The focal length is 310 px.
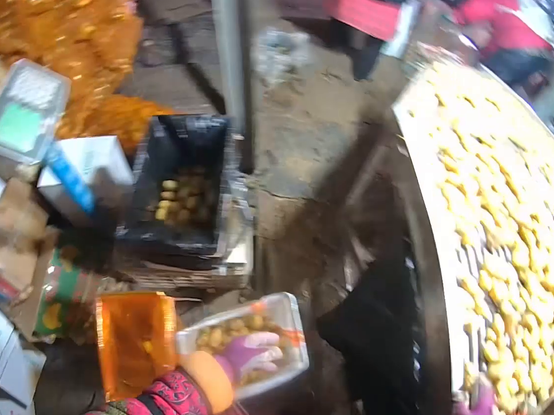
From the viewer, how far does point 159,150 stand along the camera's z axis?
0.858 metres

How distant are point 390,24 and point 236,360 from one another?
6.306 ft

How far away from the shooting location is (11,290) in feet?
2.679

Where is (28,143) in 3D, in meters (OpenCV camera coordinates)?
(-0.455, -0.133, 0.419)

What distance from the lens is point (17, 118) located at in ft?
1.349

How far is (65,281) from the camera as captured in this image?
0.951 m

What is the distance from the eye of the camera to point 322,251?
4.630 ft

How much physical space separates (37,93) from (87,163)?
558 mm

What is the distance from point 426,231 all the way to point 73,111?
67.21 inches

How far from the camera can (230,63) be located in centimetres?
88.4

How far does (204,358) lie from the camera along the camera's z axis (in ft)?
1.235

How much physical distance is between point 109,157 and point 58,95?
0.578 meters

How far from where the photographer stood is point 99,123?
1.284 metres

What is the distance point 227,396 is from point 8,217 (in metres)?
1.124

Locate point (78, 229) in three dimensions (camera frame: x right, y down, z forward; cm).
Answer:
(-89.5, 9.0, 117.3)

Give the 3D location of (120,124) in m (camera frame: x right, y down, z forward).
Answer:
(-0.725, -0.407, 1.266)

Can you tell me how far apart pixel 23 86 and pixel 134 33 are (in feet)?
5.630

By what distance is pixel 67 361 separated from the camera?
3.419 ft
